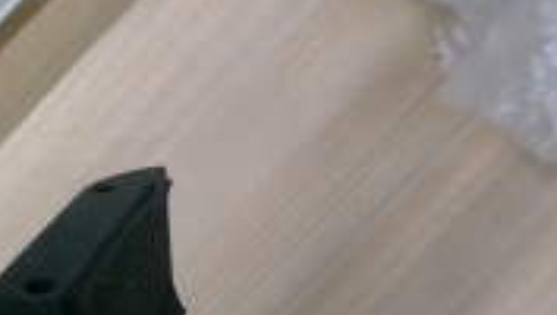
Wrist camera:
I need the actual distance from pixel (x=58, y=203) to pixel (x=149, y=140), not the on-screen one. In centimeters, please. No need to be exact. Answer in JSON.
=> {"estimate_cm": 3}
How far into the scene is pixel (x=331, y=250), counting from the camera? In centimeters, please. No need to be exact. Answer in JSON.
=> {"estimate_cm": 17}
Camera-to-pixel (x=149, y=140) range? In centimeters, please. No need to be exact. Answer in JSON.
=> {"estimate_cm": 18}
Depth of pixel (x=303, y=67) from the viewer? In centimeters, please. No need to be exact. Answer in JSON.
=> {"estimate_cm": 18}
Find the distance between pixel (x=58, y=203) and the camera. In centimeters, please. No need to be exact. Answer in JSON.
=> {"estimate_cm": 18}
Is pixel (x=187, y=272) out past 30 cm from the camera? Answer in JSON.
=> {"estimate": false}
Along the viewing direction, how far away is pixel (x=410, y=11)? In centimeters, please. No need to be exact. Answer in JSON.
=> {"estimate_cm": 18}
